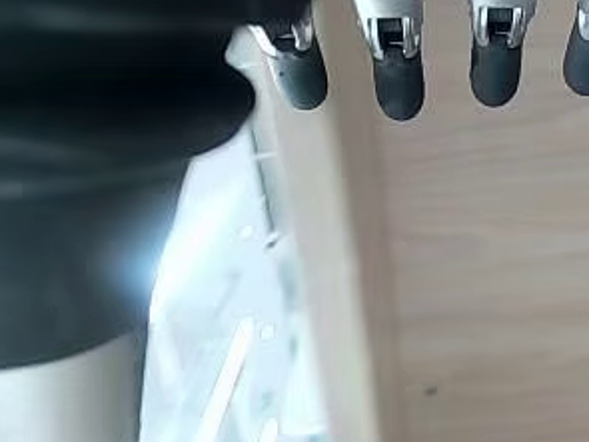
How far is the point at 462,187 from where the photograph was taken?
0.520m

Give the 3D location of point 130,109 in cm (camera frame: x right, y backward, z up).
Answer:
(-1.5, -6.0, 1.0)

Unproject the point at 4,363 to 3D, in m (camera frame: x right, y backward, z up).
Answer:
(-0.029, -0.067, -0.014)

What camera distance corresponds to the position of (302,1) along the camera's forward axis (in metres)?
0.075

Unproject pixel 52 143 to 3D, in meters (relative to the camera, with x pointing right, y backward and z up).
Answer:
(-0.020, -0.057, 0.006)

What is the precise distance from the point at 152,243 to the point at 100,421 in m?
0.021

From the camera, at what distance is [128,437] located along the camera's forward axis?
82mm

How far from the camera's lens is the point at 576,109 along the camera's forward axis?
0.497m

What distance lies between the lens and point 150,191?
0.066 meters

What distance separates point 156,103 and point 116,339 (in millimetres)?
27

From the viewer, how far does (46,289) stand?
0.064 meters

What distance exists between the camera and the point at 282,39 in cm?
15.4

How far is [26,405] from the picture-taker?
0.070 m

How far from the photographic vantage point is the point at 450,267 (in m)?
0.546
